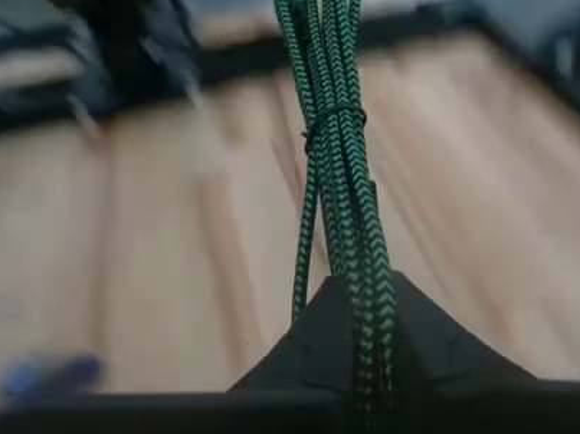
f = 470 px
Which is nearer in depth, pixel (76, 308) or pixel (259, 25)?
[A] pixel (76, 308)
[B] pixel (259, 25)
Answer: A
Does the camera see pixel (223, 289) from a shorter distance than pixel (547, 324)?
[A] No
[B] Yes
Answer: A
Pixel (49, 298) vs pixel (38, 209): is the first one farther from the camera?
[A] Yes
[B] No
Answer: B
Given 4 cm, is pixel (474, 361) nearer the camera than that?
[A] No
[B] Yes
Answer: A
